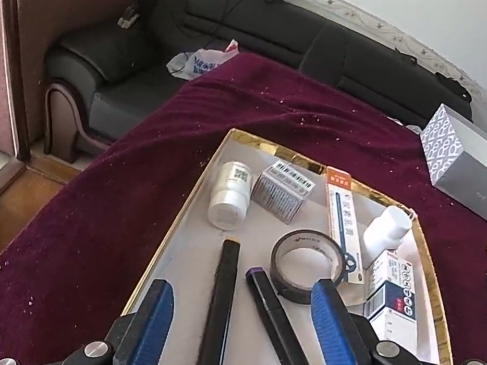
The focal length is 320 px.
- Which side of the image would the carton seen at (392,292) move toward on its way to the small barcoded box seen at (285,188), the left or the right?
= left
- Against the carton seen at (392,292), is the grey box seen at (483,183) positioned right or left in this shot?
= right
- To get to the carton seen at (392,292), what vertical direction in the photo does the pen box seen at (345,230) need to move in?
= down
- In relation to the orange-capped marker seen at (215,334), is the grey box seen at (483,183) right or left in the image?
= right
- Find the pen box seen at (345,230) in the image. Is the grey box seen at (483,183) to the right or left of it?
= right
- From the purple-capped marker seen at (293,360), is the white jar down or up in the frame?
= up
